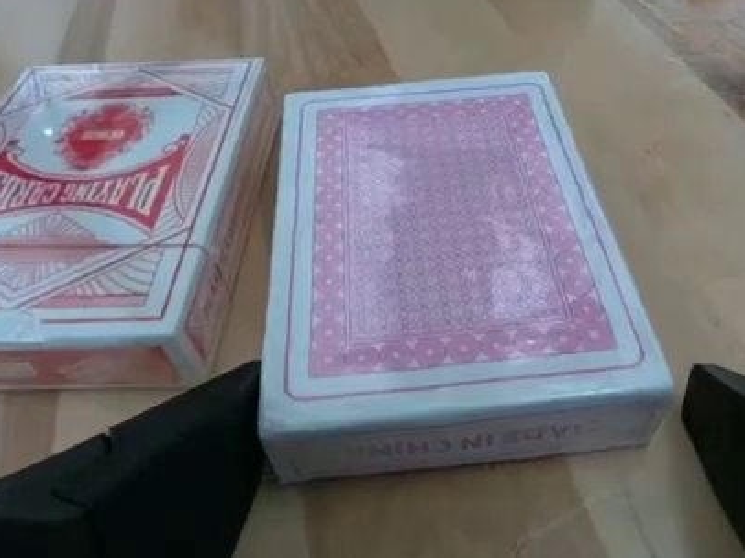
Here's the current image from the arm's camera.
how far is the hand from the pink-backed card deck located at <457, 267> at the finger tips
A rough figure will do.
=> Roughly 0.02 m.
